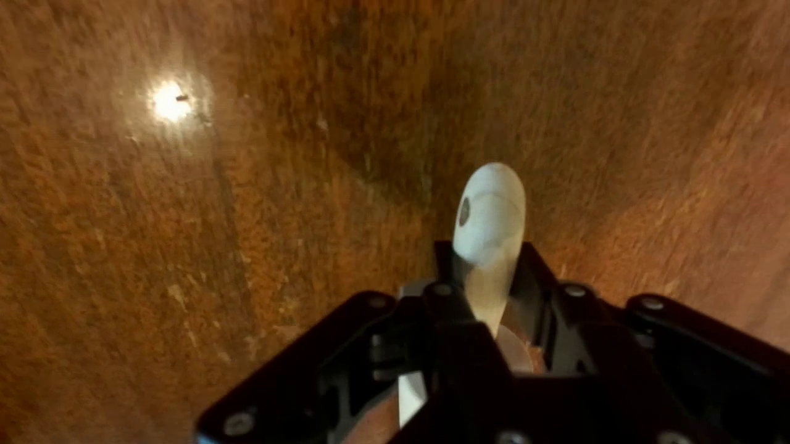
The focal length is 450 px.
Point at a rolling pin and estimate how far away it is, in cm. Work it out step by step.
Location: (492, 221)
Endpoints: (452, 240), (519, 255)
Apparent span = sqrt((519 - 452)^2 + (255 - 240)^2) = 69 px
Actual span ≈ 2.2 cm
Distance = focal length * actual span / apparent span = 450 * 2.2 / 69 = 14.3 cm
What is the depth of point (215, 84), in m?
0.139
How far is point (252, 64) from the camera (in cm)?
13.8
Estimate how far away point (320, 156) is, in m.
0.160
